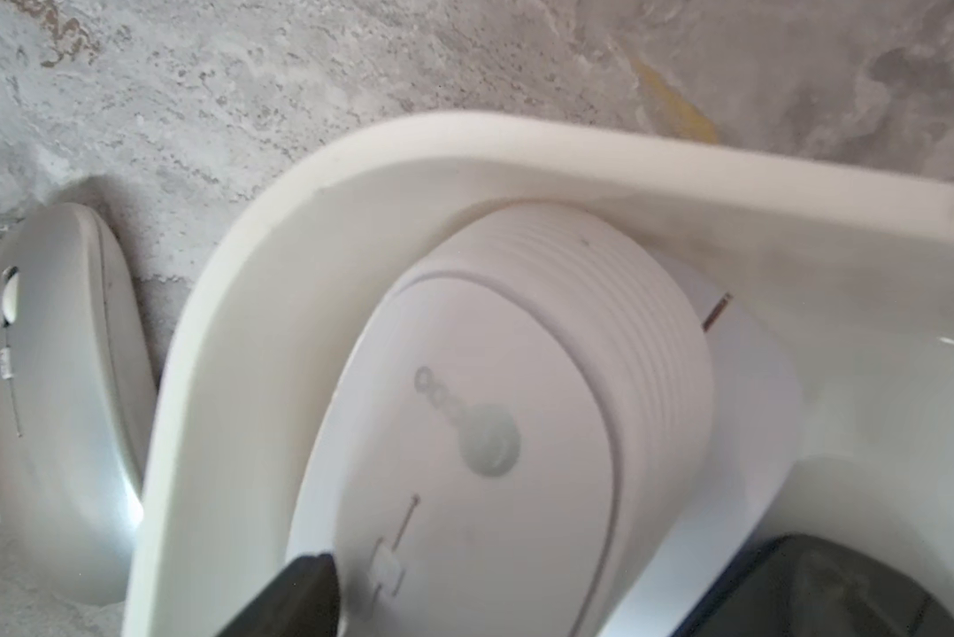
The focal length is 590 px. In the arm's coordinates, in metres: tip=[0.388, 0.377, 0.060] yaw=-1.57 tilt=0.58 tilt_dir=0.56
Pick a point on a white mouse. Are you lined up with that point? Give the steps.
White mouse: pixel (501, 460)
Spot straight below the gripper: (567, 586)
Offset right in the picture ≈ -0.006 m
Offset up in the picture ≈ 0.022 m
Picture right, in the arm's axes = (cos(yaw), sin(yaw)) = (cos(-1.57), sin(-1.57)) = (0.001, -1.000)
Picture up, in the arm's axes = (-sin(yaw), cos(yaw)) = (1.000, 0.001)
Move = offset right · picture right + offset up · picture up = -0.006 · (0.001, -1.000) + 0.022 · (1.000, 0.001) = (0.022, 0.006) m
Target = tip + move = (0.388, 0.377) + (0.022, 0.006) = (0.410, 0.383) m
Length of the move = √(0.022² + 0.006²) = 0.023 m
Lined up (within 0.02 m)? 0.023 ≥ 0.02, so no
